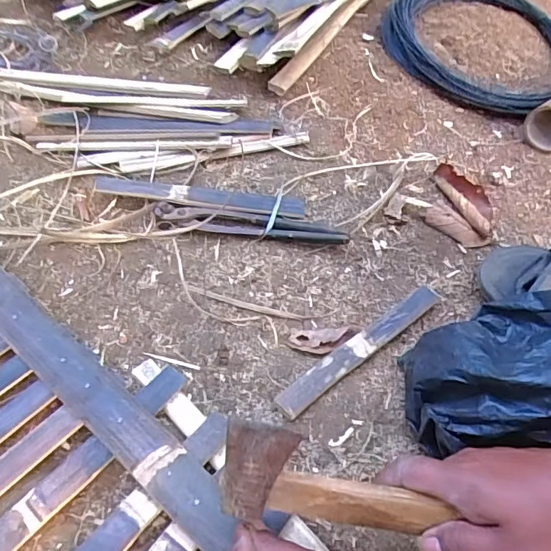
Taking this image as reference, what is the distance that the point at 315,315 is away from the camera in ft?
1.68

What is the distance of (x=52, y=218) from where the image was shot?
1.854 feet

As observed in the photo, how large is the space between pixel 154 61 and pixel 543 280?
60.6 centimetres

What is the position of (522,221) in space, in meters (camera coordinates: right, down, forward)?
(0.297, -0.065, 0.589)

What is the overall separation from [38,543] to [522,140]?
0.72m

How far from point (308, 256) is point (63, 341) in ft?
0.87

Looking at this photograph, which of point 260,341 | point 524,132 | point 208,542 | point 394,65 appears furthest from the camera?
point 394,65

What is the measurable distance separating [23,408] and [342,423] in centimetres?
27.8

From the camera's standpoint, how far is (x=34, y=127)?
65.3cm

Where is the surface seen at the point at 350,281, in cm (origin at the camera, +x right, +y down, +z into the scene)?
(8.3, 0.7, 54.0)

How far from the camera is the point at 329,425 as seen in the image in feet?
1.44

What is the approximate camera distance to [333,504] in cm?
32.4

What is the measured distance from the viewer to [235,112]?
0.67 metres

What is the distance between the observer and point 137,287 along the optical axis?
1.700ft

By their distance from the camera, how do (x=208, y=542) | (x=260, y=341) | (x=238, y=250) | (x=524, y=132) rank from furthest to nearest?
(x=524, y=132) → (x=238, y=250) → (x=260, y=341) → (x=208, y=542)

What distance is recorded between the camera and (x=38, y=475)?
40.5 cm

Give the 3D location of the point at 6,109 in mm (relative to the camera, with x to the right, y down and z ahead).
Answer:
(-368, -228, 671)

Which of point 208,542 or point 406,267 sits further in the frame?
point 406,267

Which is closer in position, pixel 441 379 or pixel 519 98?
pixel 441 379

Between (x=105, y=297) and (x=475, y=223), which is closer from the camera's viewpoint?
(x=105, y=297)

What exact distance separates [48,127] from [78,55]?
0.580 ft

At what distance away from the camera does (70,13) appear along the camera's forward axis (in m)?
0.75

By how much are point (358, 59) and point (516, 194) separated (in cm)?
32.5
